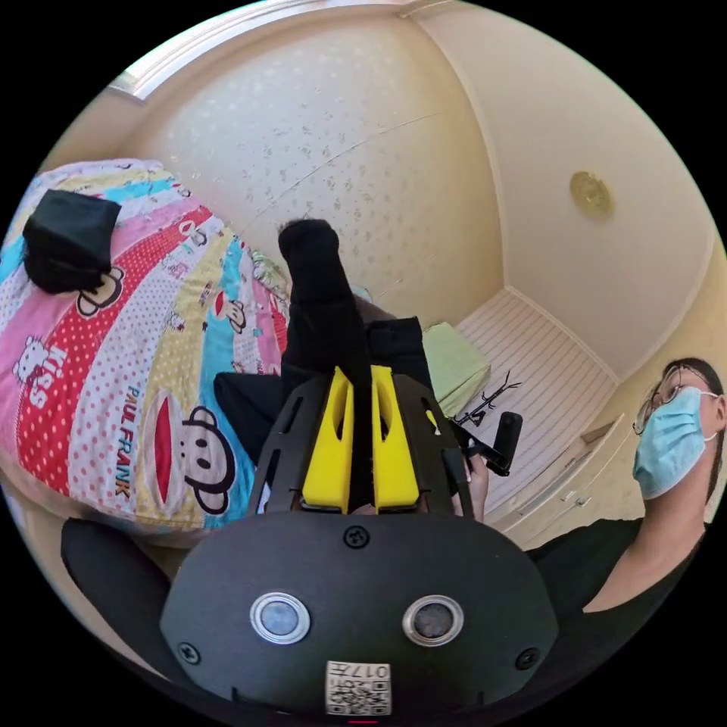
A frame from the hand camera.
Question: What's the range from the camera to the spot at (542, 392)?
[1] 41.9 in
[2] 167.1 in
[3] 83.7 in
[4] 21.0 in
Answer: 3

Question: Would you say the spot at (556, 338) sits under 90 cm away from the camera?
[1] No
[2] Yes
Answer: 1

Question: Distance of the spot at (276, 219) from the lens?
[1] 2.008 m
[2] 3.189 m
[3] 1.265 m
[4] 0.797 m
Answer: 3

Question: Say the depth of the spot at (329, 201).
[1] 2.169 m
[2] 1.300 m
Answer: 2

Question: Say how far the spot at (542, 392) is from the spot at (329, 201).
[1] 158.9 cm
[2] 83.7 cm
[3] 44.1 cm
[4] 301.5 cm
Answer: 4

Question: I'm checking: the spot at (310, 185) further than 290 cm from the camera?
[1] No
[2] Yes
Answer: 1

